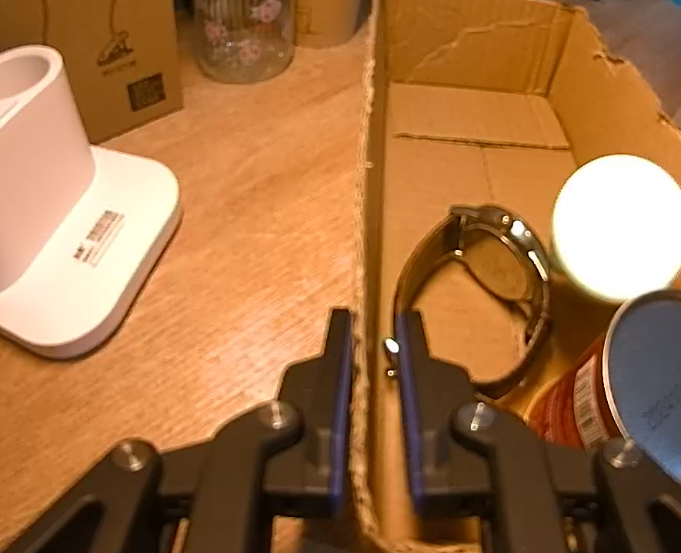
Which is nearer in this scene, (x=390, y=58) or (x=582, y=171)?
(x=582, y=171)

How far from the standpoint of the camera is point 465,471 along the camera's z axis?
0.237 feet

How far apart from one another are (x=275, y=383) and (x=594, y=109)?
8.03 inches

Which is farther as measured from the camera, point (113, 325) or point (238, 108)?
point (238, 108)

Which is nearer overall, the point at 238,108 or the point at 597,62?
the point at 597,62

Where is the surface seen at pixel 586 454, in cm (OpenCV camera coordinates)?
(4.4, 3.4, 7.4)

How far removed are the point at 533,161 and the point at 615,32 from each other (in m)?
0.283

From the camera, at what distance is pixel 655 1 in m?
0.456

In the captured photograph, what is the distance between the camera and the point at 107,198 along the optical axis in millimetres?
189

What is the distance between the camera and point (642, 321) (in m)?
0.103

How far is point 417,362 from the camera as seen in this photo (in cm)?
10.0

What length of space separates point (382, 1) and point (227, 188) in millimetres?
126

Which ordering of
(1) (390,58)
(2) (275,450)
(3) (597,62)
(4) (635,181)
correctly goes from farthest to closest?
(1) (390,58), (3) (597,62), (4) (635,181), (2) (275,450)

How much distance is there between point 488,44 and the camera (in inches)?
9.65

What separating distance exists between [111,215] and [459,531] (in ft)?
0.583

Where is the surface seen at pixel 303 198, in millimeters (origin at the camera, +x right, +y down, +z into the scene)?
(-17, -36, 215)

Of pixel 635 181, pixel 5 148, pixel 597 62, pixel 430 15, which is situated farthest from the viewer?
pixel 430 15

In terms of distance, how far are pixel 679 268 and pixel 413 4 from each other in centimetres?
20.4

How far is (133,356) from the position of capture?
0.162 metres

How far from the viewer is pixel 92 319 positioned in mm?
154

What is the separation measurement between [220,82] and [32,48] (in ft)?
0.428

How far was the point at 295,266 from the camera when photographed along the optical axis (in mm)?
192

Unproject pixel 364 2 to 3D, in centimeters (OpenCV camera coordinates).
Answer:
(1.8, -22.9, 34.8)
